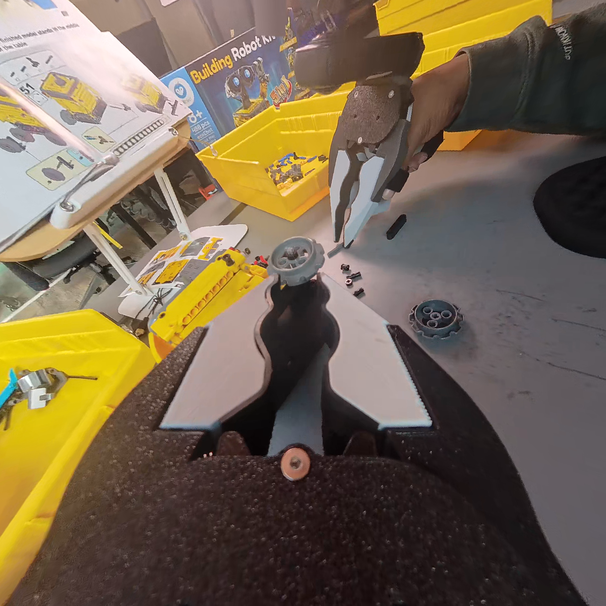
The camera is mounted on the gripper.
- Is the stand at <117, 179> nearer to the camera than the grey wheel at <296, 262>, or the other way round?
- The grey wheel
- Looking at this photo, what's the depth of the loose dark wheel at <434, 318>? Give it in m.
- Roughly 0.205 metres
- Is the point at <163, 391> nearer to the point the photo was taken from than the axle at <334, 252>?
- Yes
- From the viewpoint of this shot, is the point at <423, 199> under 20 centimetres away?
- No
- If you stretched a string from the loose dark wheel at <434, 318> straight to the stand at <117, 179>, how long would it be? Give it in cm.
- Roughly 36.1 centimetres
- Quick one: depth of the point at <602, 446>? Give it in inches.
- Roughly 5.3 inches
